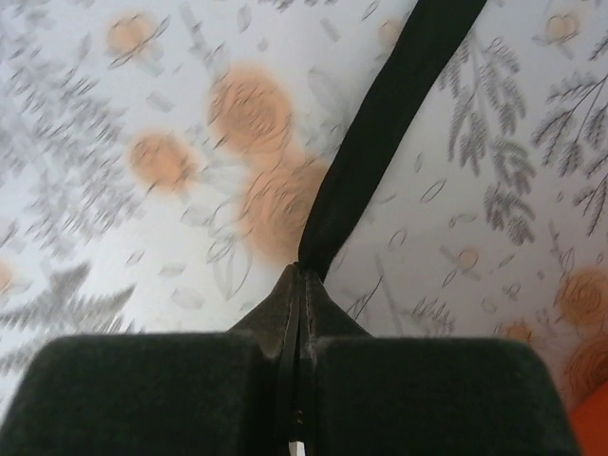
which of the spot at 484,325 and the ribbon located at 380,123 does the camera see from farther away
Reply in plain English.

From the camera's viewpoint, the farther of the spot at 484,325 and the ribbon located at 380,123 is the spot at 484,325.

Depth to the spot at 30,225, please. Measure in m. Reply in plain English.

From the viewpoint of this photo, the spot at 30,225 is 0.142m away.

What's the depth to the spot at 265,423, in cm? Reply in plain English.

The range from the camera to the spot at 265,423 is 5.4cm.

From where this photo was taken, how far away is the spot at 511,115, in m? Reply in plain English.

From the lens, the spot at 511,115 is about 0.154m away.

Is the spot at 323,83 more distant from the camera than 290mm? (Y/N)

N

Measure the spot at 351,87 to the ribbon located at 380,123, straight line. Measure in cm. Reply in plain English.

In the real scene, the spot at 351,87 and the ribbon located at 380,123 are separated by 1.8cm, point to point.

